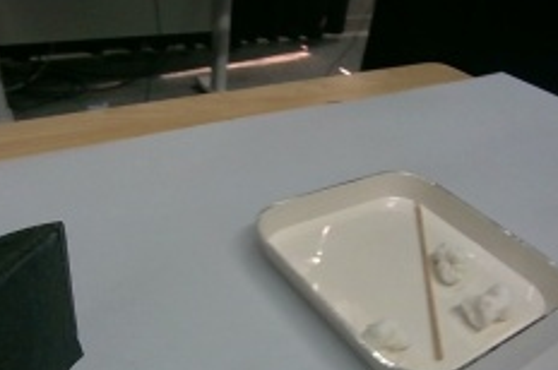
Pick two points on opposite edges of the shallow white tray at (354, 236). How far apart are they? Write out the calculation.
Physical size: about 14.3 cm
Edge pixels: (341, 185), (492, 346)
Size in pixels = sqrt((492 - 341)^2 + (346 - 185)^2) = 221 px
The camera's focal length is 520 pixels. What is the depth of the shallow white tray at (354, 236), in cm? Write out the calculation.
Distance = focal length * physical size / size in pixels = 520 * 14.3 / 221 = 33.6 cm
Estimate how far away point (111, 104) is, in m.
1.766
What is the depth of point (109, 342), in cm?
25.4
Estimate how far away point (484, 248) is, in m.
0.347
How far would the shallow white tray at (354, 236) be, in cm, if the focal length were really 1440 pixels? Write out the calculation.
Distance = focal length * physical size / size in pixels = 1440 * 14.3 / 221 = 93.2 cm
